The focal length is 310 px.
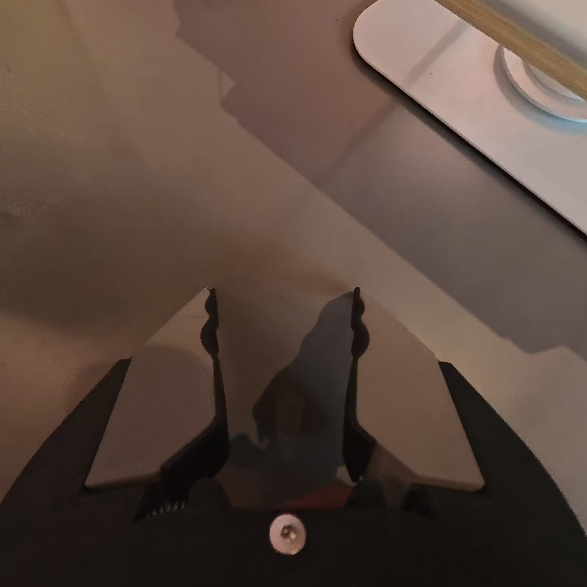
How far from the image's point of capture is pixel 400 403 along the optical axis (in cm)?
7.6

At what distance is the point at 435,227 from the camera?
0.170 meters

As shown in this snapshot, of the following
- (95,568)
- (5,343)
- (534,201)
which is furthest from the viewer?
(534,201)

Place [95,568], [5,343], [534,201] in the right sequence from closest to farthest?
[95,568]
[5,343]
[534,201]

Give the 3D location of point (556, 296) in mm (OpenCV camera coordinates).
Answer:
(130, 3, 159)

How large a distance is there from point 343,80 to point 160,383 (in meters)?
0.202

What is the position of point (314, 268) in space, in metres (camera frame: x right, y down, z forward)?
(0.011, -0.012, 0.161)

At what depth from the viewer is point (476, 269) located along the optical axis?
16.3 cm

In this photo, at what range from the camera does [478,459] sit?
6.3 centimetres

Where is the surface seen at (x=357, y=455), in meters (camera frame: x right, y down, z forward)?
(0.015, 0.038, 0.071)

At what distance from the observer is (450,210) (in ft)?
0.568

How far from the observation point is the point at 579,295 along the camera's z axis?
0.523ft

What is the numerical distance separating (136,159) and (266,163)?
0.072 metres

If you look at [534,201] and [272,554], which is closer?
[272,554]

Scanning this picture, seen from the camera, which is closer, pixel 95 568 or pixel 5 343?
pixel 95 568

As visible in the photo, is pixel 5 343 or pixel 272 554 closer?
pixel 272 554

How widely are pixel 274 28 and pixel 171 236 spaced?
15.2 cm

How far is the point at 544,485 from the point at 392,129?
0.183 metres

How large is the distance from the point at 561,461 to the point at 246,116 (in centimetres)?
23.4

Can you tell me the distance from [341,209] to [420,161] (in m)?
0.054

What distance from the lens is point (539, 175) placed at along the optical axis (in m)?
0.177

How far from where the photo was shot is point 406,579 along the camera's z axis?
0.042 m

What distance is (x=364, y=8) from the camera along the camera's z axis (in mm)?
217
